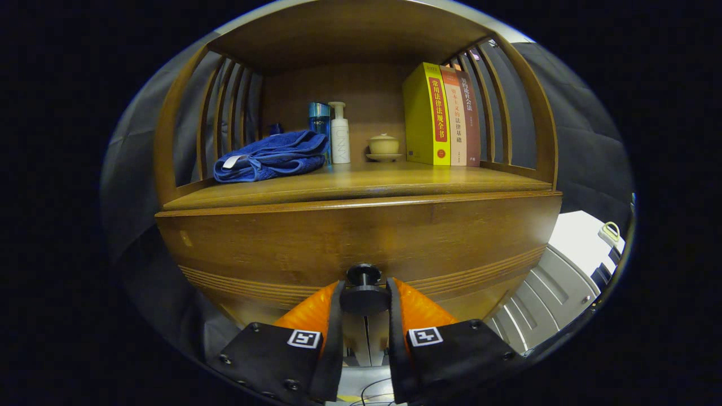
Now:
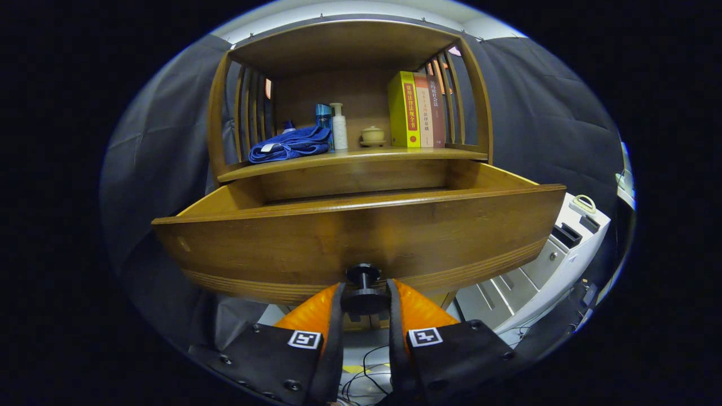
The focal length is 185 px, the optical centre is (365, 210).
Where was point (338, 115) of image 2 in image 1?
[339, 118]
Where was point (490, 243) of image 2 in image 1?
moved
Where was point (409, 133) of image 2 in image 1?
[437, 145]
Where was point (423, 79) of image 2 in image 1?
[453, 75]
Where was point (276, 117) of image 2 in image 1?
[262, 121]
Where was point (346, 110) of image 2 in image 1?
[349, 112]
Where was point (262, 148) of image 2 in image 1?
[225, 161]
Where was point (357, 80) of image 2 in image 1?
[365, 76]
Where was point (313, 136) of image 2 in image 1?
[299, 145]
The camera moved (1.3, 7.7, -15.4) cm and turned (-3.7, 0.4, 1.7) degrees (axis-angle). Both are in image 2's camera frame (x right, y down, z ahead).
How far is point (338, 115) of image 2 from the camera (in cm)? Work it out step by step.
Match in image 1: (339, 118)
Lens distortion: too large to triangulate
Estimated depth ≈ 57.5 cm
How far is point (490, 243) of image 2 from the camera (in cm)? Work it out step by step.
Match in image 1: it moved, so can't triangulate
Estimated depth ≈ 16.4 cm
